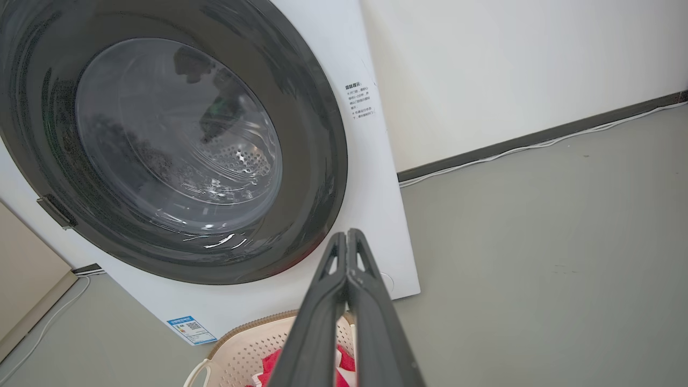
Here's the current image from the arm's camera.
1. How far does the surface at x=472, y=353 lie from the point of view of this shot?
455 mm
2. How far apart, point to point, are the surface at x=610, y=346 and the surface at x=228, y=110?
702 mm
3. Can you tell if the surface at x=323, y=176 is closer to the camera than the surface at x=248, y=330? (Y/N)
Y
